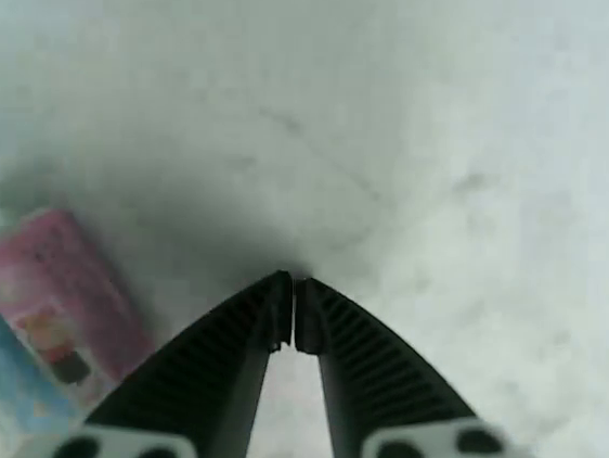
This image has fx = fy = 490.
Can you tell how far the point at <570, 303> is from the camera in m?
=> 0.138
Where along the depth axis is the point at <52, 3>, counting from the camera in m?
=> 0.117
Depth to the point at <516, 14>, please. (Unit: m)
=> 0.116
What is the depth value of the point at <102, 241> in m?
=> 0.133
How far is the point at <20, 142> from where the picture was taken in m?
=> 0.126
